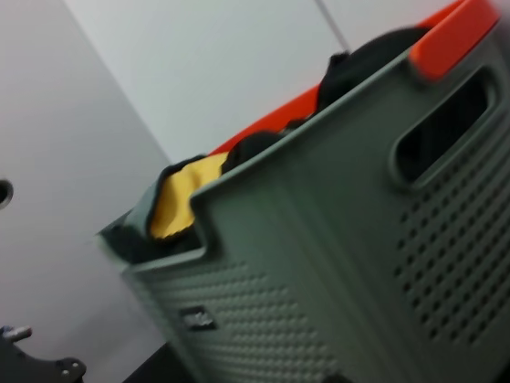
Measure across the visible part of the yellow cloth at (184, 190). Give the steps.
Real span ≈ 7.9 cm
Endpoints: (157, 238), (203, 158)
Span in the image = sqrt((203 - 157)^2 + (238 - 158)^2) = 92 px
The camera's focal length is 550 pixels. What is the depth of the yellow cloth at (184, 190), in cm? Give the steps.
Distance = focal length * real span / span in the image = 550 * 7.9 / 92 = 47.2 cm
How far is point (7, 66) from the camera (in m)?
0.77
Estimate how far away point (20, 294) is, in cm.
70.2
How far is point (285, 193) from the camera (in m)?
0.28
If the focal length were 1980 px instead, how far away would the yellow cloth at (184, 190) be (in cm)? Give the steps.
Distance = focal length * real span / span in the image = 1980 * 7.9 / 92 = 170.0 cm
